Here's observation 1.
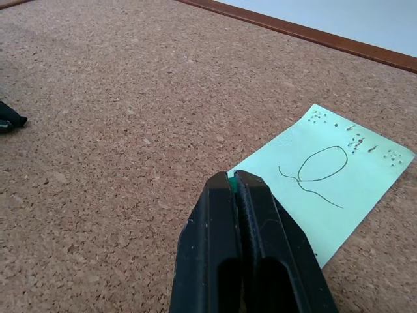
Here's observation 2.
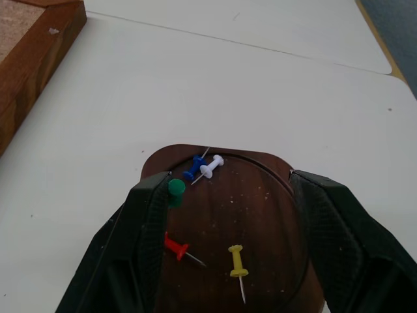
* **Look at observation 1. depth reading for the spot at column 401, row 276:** 3.4 inches
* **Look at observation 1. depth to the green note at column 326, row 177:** 4.4 inches
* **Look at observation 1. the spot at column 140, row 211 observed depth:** 4.0 inches
